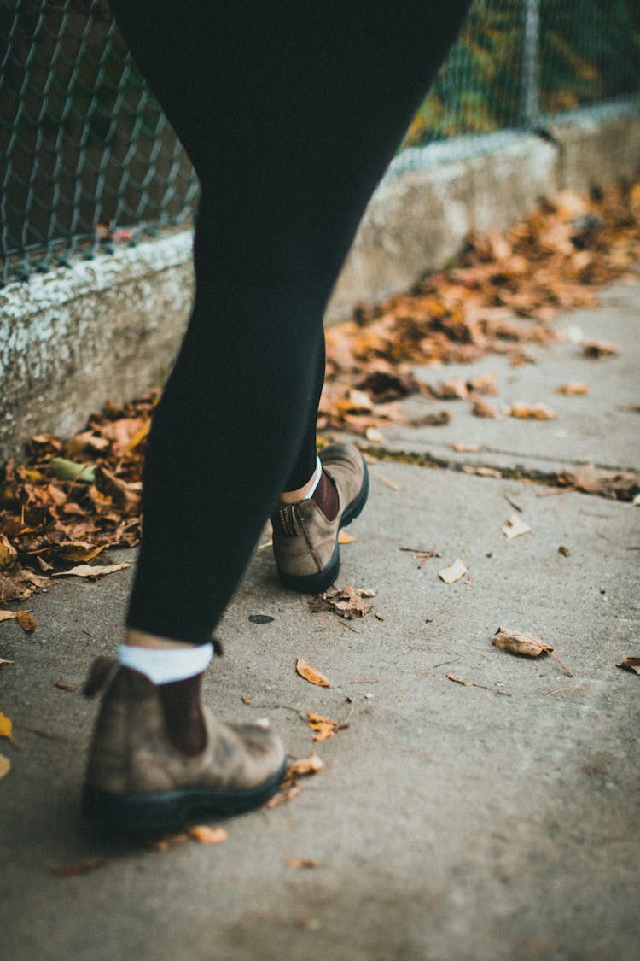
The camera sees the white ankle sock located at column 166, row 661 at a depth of 1.29 m.
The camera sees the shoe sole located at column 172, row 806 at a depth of 1.32 m.
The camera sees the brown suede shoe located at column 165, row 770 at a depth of 1.31 m.
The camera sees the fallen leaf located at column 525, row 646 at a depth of 1.68 m.
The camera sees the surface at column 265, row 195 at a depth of 1.23 m.
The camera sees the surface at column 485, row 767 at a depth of 1.45 m.
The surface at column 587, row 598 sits 1.83 m from the camera.
